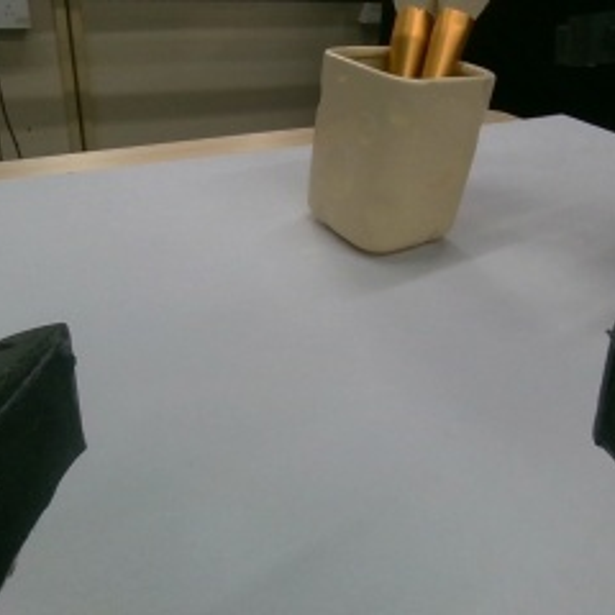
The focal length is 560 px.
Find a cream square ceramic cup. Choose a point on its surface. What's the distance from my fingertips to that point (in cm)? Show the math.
Where the fingertips would meet: pixel (329, 345), depth: about 11.4 cm
Cream square ceramic cup: pixel (398, 147), depth: about 30.5 cm
Ahead = object depth - fingertip depth = 30.5 - 11.4 = 19.1 cm
Right of the fingertips: about 5.4 cm
Down from the fingertips: about -9.6 cm
Total distance = sqrt(ahead^2 + right^2 + down^2) = sqrt(19.1^2 + 5.4^2 + (-9.6)^2) = 22.0 cm
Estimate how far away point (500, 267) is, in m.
0.356
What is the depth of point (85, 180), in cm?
40.7
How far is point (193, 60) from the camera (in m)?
1.506
